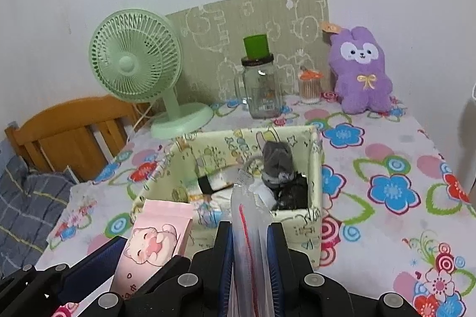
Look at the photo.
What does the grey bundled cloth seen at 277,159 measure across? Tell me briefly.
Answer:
Probably around 1.4 inches.
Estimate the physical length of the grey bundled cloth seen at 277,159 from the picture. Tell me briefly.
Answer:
Looks like 2.2 inches.
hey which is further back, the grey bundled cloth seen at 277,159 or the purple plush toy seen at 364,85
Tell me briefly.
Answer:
Probably the purple plush toy.
